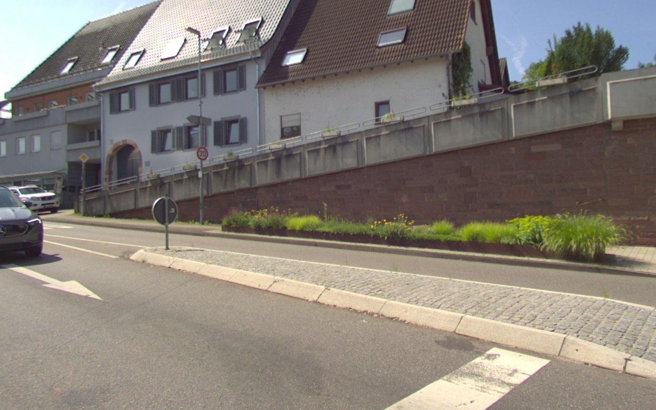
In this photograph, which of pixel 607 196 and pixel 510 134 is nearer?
pixel 607 196

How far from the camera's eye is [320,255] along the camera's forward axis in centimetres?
1105

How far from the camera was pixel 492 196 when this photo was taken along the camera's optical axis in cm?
1462

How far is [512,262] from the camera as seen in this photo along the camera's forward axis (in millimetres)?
10720

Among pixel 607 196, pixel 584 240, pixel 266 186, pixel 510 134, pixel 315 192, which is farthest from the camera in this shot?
pixel 266 186

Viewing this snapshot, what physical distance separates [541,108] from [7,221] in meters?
13.7

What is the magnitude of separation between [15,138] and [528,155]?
3747 centimetres

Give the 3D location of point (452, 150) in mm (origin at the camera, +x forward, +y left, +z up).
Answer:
(15265, -4025, 1720)

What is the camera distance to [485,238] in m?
12.0

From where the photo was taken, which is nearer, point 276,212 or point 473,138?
point 473,138

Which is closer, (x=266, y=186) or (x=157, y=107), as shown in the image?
(x=266, y=186)

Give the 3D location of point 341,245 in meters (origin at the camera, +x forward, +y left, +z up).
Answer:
(13.59, -0.39, -1.11)

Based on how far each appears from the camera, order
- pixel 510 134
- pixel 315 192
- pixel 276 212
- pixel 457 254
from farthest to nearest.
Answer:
1. pixel 315 192
2. pixel 276 212
3. pixel 510 134
4. pixel 457 254

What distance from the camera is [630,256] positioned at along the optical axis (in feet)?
35.9

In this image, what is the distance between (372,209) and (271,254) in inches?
252

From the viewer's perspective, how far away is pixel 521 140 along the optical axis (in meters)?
14.1

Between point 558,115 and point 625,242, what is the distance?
4622mm

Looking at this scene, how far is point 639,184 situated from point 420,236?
5970 mm

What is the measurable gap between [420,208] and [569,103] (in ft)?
17.8

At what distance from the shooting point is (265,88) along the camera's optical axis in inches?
964

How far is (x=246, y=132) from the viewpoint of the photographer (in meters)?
25.4

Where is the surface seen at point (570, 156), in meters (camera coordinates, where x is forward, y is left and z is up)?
(13.40, -6.89, 1.34)

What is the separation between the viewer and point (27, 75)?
129 ft
